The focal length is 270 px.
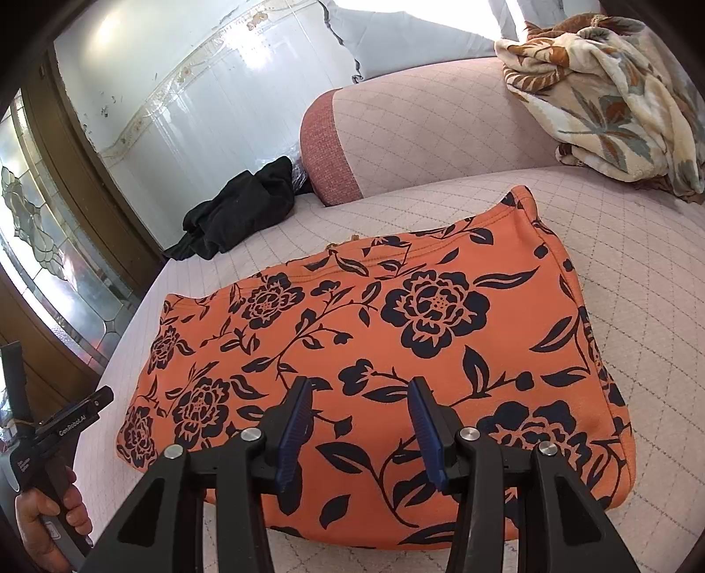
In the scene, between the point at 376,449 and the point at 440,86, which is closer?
the point at 376,449

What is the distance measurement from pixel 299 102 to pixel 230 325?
2.200 ft

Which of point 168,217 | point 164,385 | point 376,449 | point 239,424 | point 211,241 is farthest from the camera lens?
point 168,217

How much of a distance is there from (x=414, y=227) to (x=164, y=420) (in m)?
0.34

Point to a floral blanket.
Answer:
(607, 97)

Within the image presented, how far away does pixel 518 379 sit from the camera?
0.13 metres

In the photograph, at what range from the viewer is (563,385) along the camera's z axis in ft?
0.35

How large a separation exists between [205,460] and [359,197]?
475mm

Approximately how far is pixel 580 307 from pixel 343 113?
0.47m

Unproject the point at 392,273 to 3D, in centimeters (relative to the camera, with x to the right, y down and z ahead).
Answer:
(3.1, -3.2, 23.6)

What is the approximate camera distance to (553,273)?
0.470ft

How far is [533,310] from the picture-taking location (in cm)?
14.2

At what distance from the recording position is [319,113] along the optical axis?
1.370 feet

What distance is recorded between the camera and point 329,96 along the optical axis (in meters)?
0.43

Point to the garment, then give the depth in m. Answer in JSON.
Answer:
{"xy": [378, 352], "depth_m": 0.181}

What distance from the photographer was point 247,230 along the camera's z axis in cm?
44.7

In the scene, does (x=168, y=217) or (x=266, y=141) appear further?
(x=168, y=217)

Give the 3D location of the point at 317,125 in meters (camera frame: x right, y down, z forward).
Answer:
(-0.075, -0.346, 0.419)

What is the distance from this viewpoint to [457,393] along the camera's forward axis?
5.60 inches

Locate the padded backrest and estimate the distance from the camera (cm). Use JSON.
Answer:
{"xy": [440, 132], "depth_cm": 36.4}
